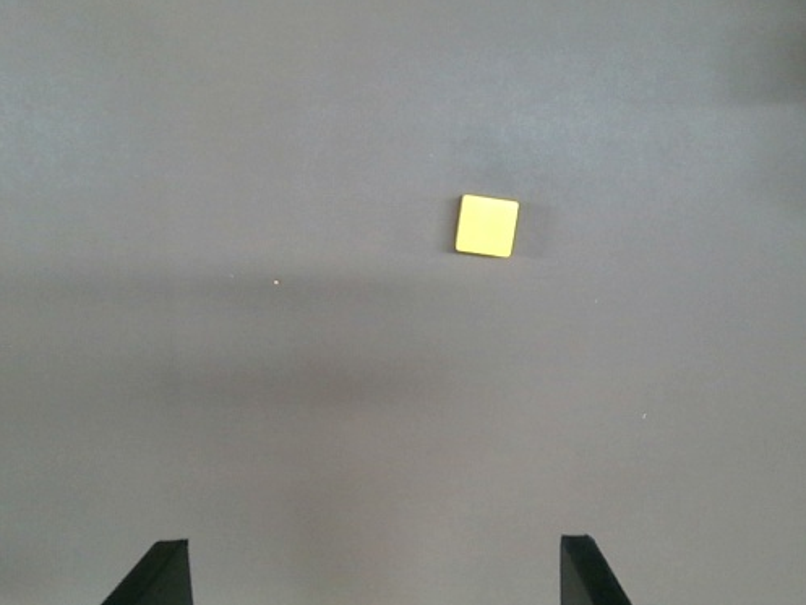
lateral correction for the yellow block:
right
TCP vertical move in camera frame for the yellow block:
up
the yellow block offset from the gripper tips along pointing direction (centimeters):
41.1
